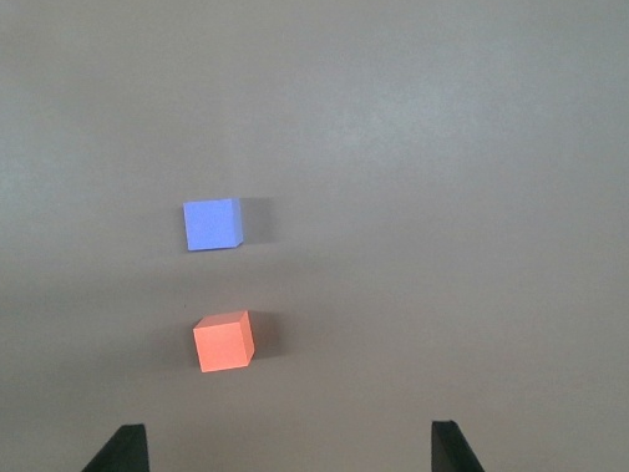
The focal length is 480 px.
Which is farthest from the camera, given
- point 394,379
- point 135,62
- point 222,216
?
point 394,379

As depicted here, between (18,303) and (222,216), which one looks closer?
(222,216)

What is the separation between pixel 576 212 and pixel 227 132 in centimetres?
48.2

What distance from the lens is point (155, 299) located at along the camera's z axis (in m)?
0.680

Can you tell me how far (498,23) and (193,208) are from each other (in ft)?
1.487

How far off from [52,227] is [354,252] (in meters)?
0.420

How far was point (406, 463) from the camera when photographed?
699 millimetres

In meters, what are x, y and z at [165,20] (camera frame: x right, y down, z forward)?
(-0.193, -0.278, 0.634)

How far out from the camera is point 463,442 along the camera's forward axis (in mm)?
128

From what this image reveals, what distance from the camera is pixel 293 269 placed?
668 mm

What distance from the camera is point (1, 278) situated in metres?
0.684

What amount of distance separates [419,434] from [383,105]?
1.541 ft

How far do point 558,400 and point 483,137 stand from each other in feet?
1.286

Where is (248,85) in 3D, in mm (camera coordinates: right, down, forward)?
(-86, -197, 640)

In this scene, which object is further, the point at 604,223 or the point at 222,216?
the point at 604,223

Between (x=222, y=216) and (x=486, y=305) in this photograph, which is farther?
(x=486, y=305)

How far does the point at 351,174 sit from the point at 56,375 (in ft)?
1.697

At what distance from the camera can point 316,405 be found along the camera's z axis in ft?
2.271

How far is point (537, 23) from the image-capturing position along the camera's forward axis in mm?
618

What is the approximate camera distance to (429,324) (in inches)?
26.44

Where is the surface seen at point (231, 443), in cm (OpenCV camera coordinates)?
(-12.4, 30.9, 70.4)

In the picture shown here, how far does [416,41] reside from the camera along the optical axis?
24.63 inches

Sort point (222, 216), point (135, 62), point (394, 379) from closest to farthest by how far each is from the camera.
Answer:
point (222, 216) → point (135, 62) → point (394, 379)
